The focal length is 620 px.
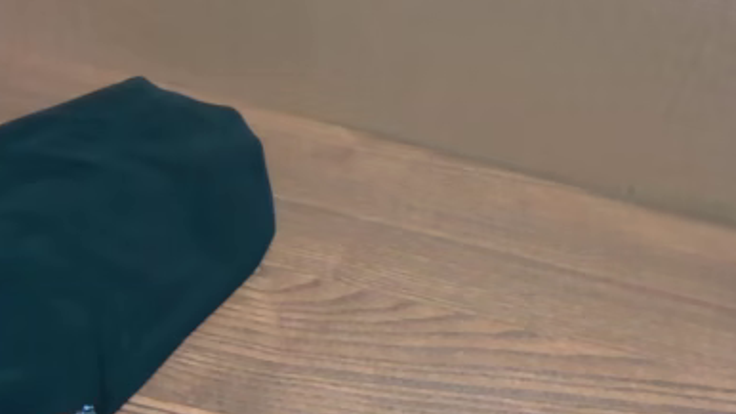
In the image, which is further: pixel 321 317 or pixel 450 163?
pixel 450 163

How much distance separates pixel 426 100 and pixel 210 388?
37.6 cm

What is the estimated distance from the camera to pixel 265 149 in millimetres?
543

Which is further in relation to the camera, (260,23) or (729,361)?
(260,23)

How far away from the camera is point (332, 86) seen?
0.604 m

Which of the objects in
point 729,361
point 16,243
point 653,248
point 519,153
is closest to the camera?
point 16,243

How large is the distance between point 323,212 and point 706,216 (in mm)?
418

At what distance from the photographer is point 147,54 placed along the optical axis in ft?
2.000

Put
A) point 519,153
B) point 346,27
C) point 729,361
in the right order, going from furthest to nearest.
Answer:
point 519,153
point 346,27
point 729,361

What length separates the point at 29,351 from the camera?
11.28 inches

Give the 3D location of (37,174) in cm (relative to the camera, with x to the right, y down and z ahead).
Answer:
(-21.5, -2.1, 41.6)

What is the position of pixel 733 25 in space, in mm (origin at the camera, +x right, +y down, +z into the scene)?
(327, -163, 536)

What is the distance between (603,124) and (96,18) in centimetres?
49.3

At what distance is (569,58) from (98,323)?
0.452m

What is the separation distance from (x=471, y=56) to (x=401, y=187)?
0.482 feet

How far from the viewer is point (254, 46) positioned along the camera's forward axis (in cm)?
59.4

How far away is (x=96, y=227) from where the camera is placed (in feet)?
1.241

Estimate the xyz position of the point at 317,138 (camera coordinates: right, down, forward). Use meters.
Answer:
(-0.046, -0.064, 0.586)

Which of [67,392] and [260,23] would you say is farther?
[260,23]

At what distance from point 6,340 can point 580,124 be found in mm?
503

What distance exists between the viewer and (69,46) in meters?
0.615

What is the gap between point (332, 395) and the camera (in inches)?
12.48

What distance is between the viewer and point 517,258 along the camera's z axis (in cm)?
47.2
